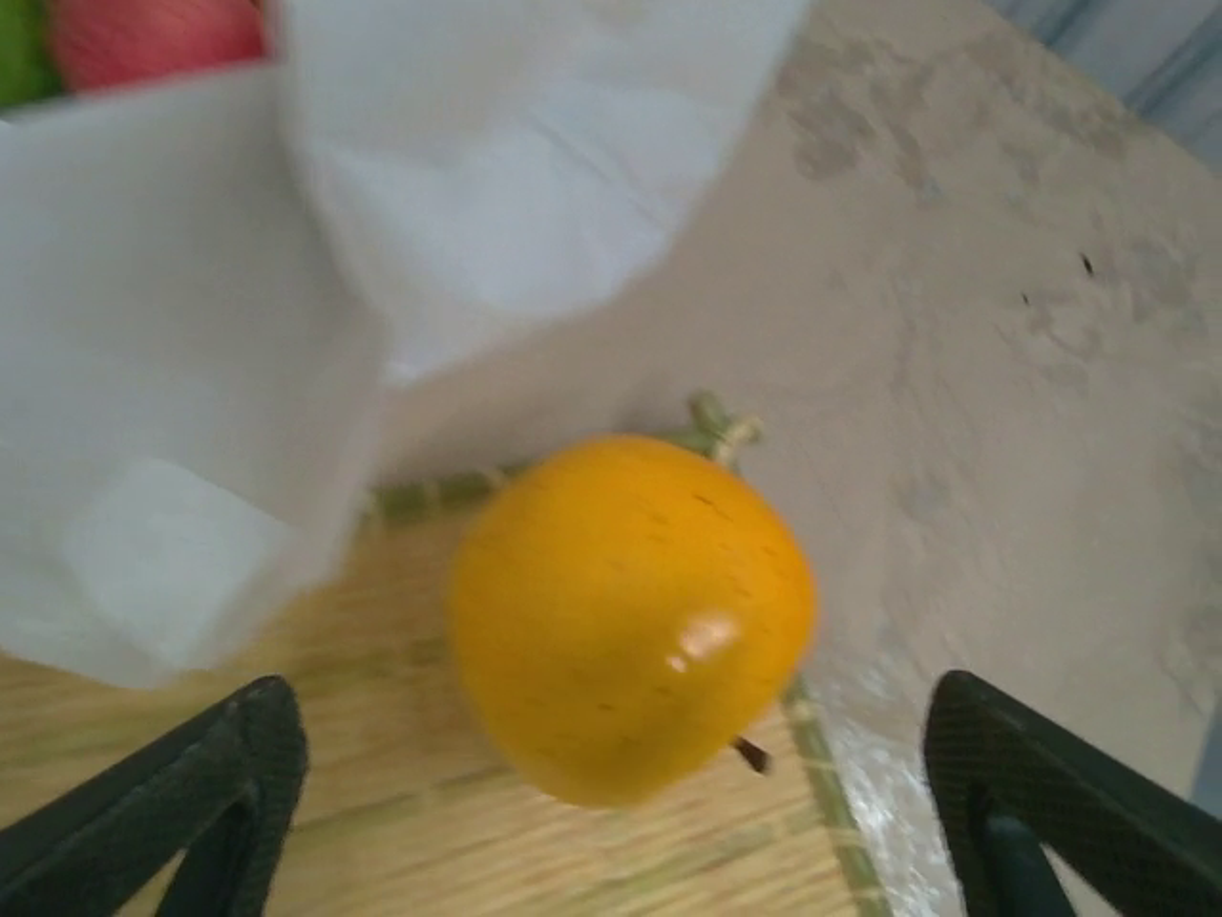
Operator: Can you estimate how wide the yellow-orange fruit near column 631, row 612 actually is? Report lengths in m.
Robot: Close to 0.072m.
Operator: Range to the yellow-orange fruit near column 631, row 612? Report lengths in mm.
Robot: It's about 136mm away.
